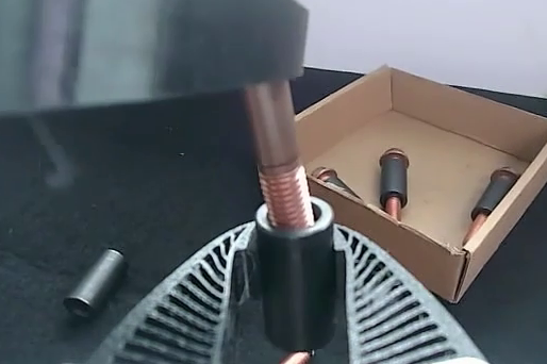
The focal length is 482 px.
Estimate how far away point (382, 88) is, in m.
0.427
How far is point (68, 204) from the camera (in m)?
0.384
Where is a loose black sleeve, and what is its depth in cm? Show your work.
Position in the image: (95, 281)
Edge pixels: (85, 273), (110, 294)
Span in the image = √((110 - 85)² + (294 - 273)²) = 33 px
True span ≈ 2.0 cm
Depth = focal length × true span / span in the image = 482 × 2.0 / 33 = 29.2 cm
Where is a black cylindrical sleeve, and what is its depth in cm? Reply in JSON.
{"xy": [297, 299], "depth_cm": 12.0}
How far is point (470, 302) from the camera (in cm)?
27.9
